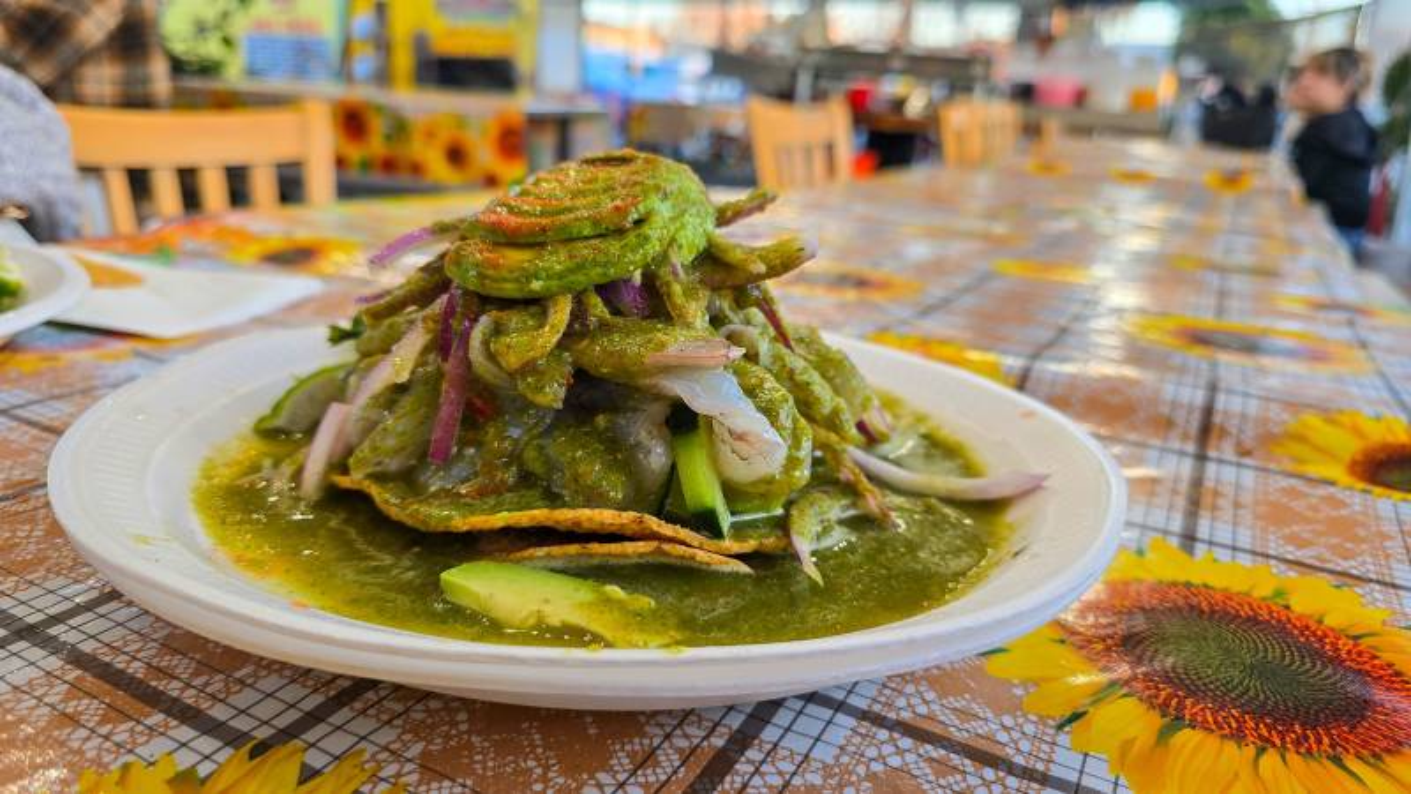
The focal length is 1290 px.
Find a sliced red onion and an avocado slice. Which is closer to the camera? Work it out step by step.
Sliced red onion: at (948, 482), depth ≈ 37.2 cm
Avocado slice: at (554, 602), depth ≈ 28.2 cm
Compare the depths: 28.2 < 37.2
Closer: avocado slice
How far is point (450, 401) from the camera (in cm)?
33.7
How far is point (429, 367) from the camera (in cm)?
35.5
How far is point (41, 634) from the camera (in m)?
0.303
